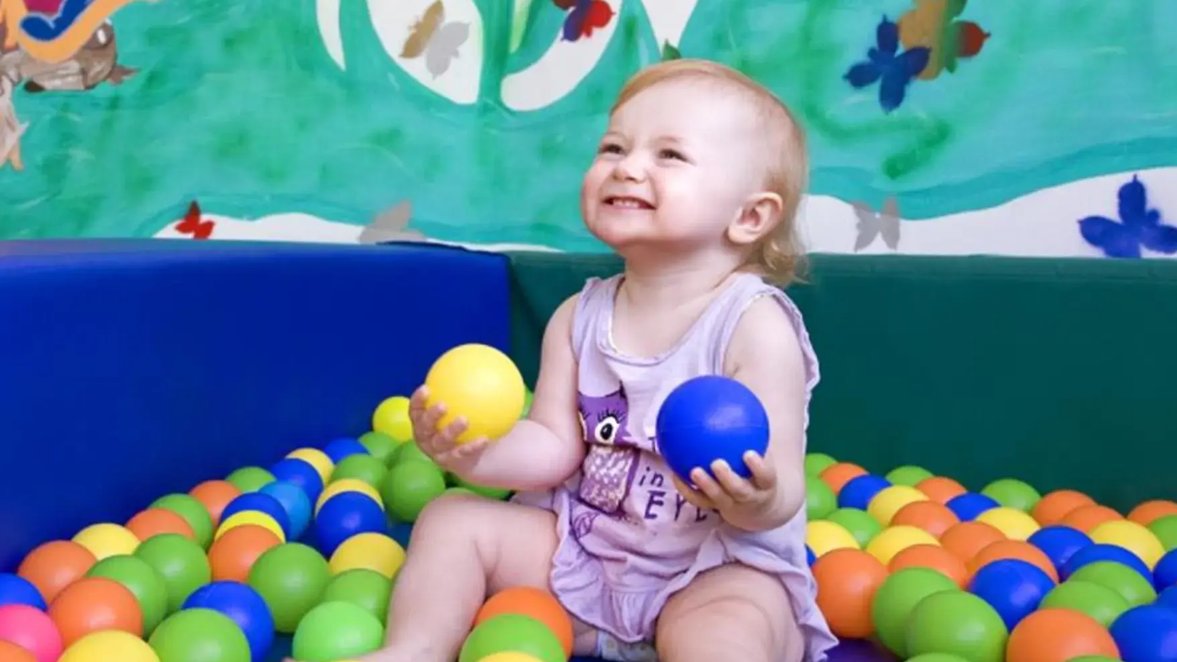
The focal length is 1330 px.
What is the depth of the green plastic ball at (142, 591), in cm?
121.0
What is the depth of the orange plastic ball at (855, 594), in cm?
128.5
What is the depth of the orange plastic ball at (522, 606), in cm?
116.4
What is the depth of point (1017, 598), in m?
1.237
